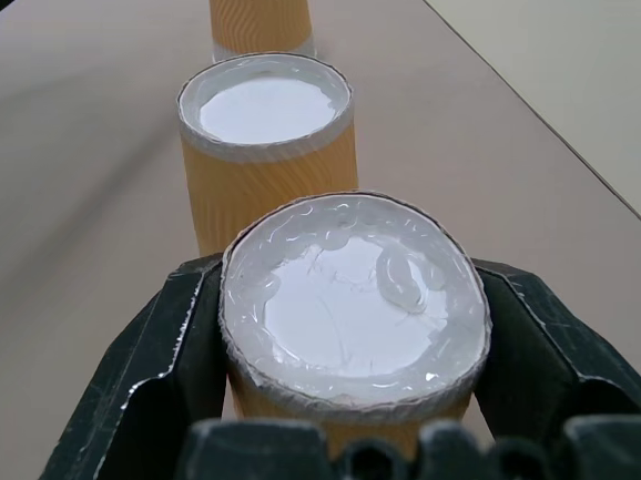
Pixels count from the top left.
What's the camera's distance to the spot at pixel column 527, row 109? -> 0.279 metres
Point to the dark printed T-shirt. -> I'd need a view that shows the dark printed T-shirt, and this one doesn't.
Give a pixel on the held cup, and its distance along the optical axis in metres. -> column 354, row 304, 0.079 metres
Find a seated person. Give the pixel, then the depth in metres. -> I don't see any seated person in this image.
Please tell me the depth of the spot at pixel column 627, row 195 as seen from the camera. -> 0.226 metres
